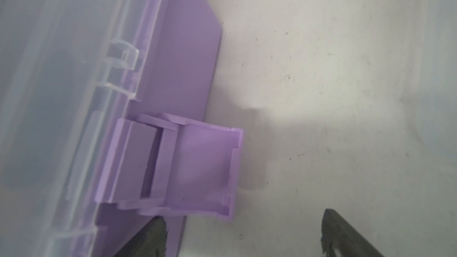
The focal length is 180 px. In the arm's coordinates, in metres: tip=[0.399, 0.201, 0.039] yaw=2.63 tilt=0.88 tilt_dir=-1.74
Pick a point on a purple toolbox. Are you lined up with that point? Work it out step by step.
Purple toolbox: pixel (89, 30)
Spot straight below the gripper: (247, 214)
Error right in the image ~ -0.039 m
Error up in the image ~ 0.071 m
Image right, in the arm's axes = (cos(yaw), sin(yaw)) = (cos(2.63), sin(2.63)) = (-0.872, 0.490)
Image up, in the arm's axes = (-sin(yaw), cos(yaw)) = (-0.490, -0.872)
Move = error right * image right + error up * image up = -0.039 * (-0.872, 0.490) + 0.071 * (-0.490, -0.872) = (-0.001, -0.081) m
New position = tip + move = (0.399, 0.201) + (-0.001, -0.081) = (0.398, 0.120) m
Length of the move = sqrt((-0.001)**2 + (-0.081)**2) = 0.081 m
Lined up (within 0.02 m)? 0.081 >= 0.02, so no
